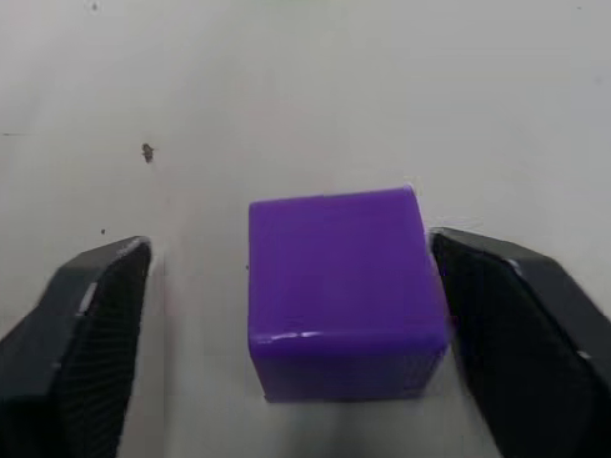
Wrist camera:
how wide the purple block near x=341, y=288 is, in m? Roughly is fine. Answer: Edge to edge, the purple block near x=341, y=288 spans 0.03 meters.
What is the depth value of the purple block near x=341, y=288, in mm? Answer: From the viewpoint of this photo, the purple block near x=341, y=288 is 78 millimeters away.
